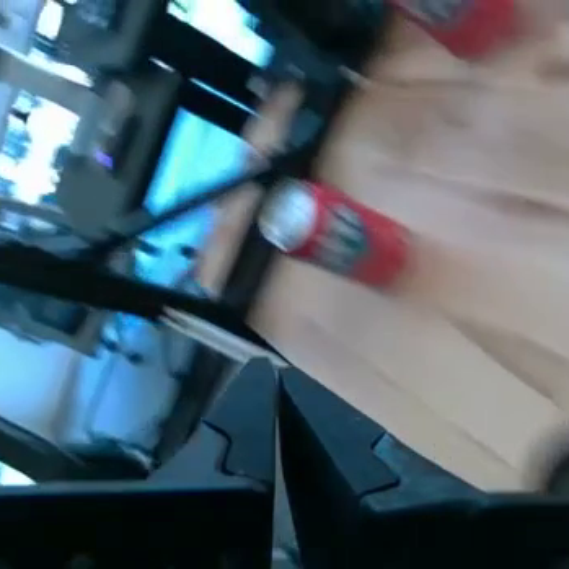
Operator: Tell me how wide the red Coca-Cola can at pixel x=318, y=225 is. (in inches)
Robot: A gripper closing on the red Coca-Cola can at pixel x=318, y=225 needs an opening of about 2.4 in.
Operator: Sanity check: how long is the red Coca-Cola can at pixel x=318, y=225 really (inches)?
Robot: From one end to the other, the red Coca-Cola can at pixel x=318, y=225 is roughly 5.3 in.
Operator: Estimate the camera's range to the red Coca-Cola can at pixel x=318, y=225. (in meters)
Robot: The distance from the camera to the red Coca-Cola can at pixel x=318, y=225 is 0.414 m.
